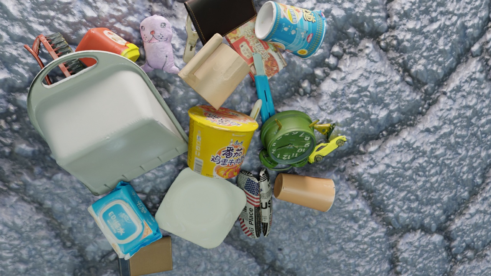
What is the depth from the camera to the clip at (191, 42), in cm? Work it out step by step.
Edge pixels: (188, 14), (184, 62)
True size across the view ≈ 9.3 cm
Apparent size = sqrt((188 - 184)^2 + (62 - 14)^2) = 48 px
Focal length ≈ 350 px
Depth = focal length * true size / apparent size = 350 * 9.3 / 48 = 67.8 cm
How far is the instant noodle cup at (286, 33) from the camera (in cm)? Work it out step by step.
Edge pixels: (255, 23), (324, 37)
True size across the view ≈ 13.5 cm
Apparent size = sqrt((324 - 255)^2 + (37 - 23)^2) = 70 px
Depth = focal length * true size / apparent size = 350 * 13.5 / 70 = 67.5 cm
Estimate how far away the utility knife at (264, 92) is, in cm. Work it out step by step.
Edge pixels: (255, 52), (268, 118)
True size across the view ≈ 13.8 cm
Apparent size = sqrt((268 - 255)^2 + (118 - 52)^2) = 67 px
Depth = focal length * true size / apparent size = 350 * 13.8 / 67 = 72.1 cm
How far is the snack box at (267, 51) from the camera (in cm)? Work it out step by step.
Edge pixels: (239, 26), (272, 76)
True size across the view ≈ 12.1 cm
Apparent size = sqrt((272 - 239)^2 + (76 - 26)^2) = 60 px
Depth = focal length * true size / apparent size = 350 * 12.1 / 60 = 70.6 cm
